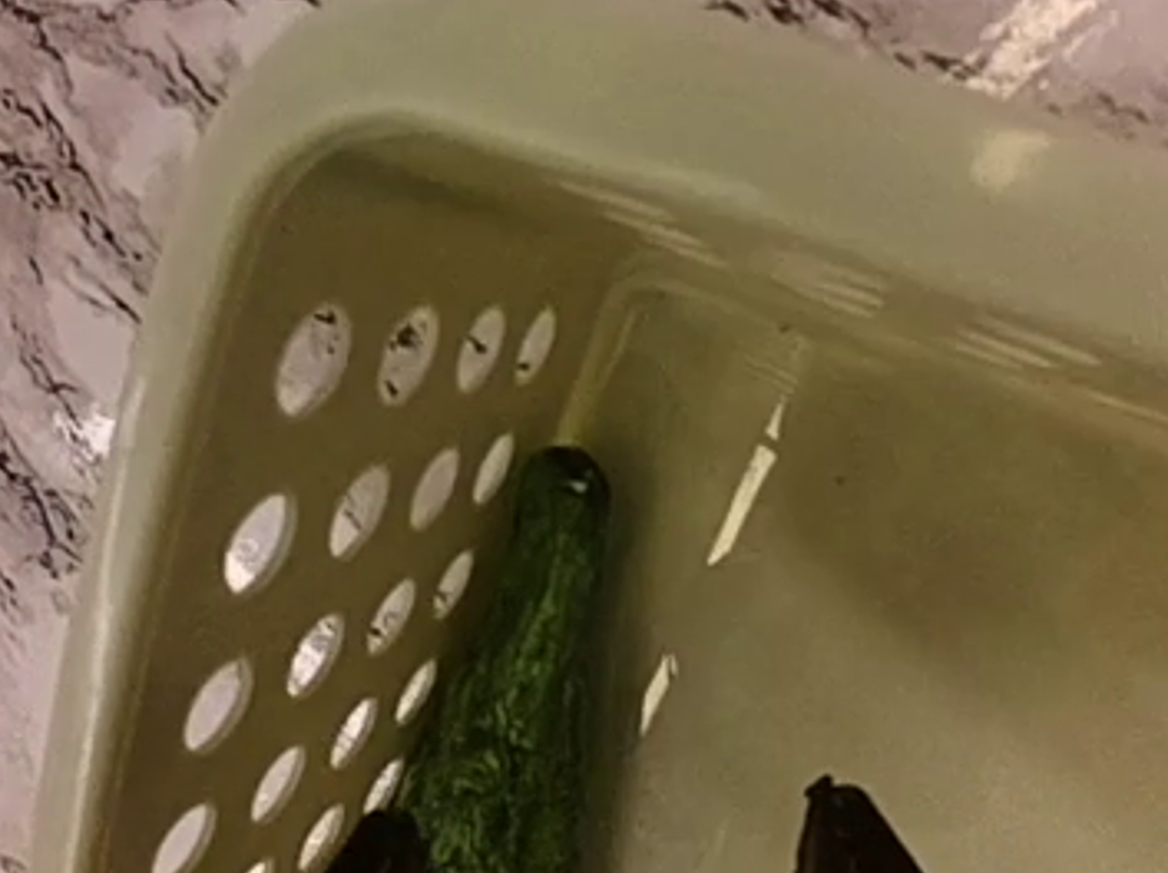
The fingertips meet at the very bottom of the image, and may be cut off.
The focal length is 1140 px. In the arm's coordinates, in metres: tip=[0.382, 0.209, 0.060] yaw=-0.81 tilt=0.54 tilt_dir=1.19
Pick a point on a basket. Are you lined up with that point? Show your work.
Basket: pixel (1110, 504)
Where the gripper would land: (688, 691)
Error right in the picture ~ 0.054 m
Error up in the picture ~ 0.025 m
Picture right, in the arm's axes = (cos(yaw), sin(yaw)) = (cos(-0.81), sin(-0.81)) = (0.689, -0.724)
Picture up, in the arm's axes = (-sin(yaw), cos(yaw)) = (0.724, 0.689)
Move = error right * picture right + error up * picture up = 0.054 * (0.689, -0.724) + 0.025 * (0.724, 0.689) = (0.055, -0.022) m
Target = tip + move = (0.382, 0.209) + (0.055, -0.022) = (0.437, 0.187) m
Length of the move = sqrt(0.055**2 + (-0.022)**2) = 0.059 m
Lined up (within 0.02 m)? 0.059 >= 0.02, so no
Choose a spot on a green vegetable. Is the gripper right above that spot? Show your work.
Green vegetable: pixel (497, 785)
Where the gripper would land: (688, 691)
Error right in the picture ~ -0.019 m
Error up in the picture ~ -0.007 m
Picture right, in the arm's axes = (cos(yaw), sin(yaw)) = (cos(-0.81), sin(-0.81)) = (0.689, -0.724)
Picture up, in the arm's axes = (-sin(yaw), cos(yaw)) = (0.724, 0.689)
Move = error right * picture right + error up * picture up = -0.019 * (0.689, -0.724) + (-0.007) * (0.724, 0.689) = (-0.018, 0.009) m
Target = tip + move = (0.382, 0.209) + (-0.018, 0.009) = (0.364, 0.218) m
Length of the move = sqrt((-0.018)**2 + 0.009**2) = 0.02012 m
Lined up (within 0.02 m)? 0.02012 >= 0.02, so no
